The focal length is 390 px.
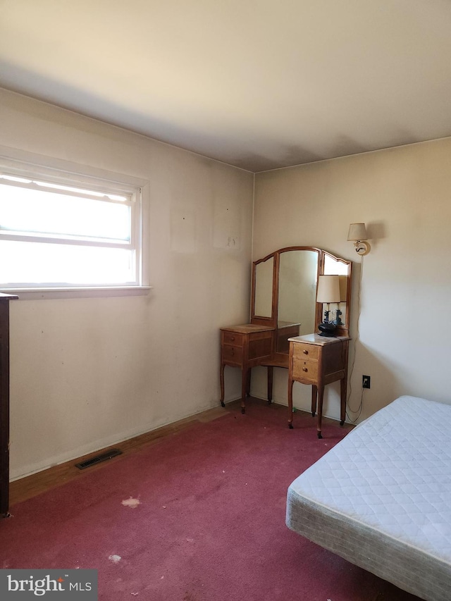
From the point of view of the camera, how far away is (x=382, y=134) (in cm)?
294

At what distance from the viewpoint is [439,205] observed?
3.03 metres

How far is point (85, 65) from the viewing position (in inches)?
79.7

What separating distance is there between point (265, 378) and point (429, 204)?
2.27 meters

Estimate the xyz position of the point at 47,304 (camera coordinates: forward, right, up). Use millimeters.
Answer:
(2586, -1194, -28)

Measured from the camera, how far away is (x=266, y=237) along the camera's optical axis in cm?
407

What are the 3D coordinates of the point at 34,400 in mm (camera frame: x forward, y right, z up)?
(2545, -1264, -661)

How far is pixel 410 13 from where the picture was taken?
1564 mm

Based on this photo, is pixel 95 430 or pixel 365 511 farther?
pixel 95 430

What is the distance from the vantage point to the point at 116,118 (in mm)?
2721

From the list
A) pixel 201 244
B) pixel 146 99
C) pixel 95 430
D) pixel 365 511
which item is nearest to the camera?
pixel 365 511

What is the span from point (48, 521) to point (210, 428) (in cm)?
153

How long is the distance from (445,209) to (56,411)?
3259 millimetres

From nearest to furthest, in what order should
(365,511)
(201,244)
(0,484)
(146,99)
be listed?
(365,511)
(0,484)
(146,99)
(201,244)

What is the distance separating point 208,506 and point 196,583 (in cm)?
57

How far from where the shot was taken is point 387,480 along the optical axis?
1.80 m

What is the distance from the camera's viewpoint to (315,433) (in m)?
3.25

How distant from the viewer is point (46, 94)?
2377 millimetres

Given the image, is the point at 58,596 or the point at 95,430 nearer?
the point at 58,596

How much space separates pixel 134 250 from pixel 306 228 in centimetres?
170

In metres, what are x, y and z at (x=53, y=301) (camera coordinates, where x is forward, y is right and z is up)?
(2.61, -1.17, -0.01)

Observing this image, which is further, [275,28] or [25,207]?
[25,207]

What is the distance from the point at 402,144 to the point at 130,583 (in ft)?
11.3
